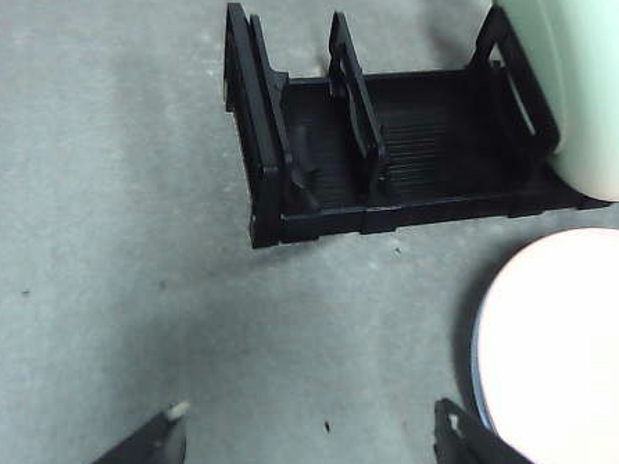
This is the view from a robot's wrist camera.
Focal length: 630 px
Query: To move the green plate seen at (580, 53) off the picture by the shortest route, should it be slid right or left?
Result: right
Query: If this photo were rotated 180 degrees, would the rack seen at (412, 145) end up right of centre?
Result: no
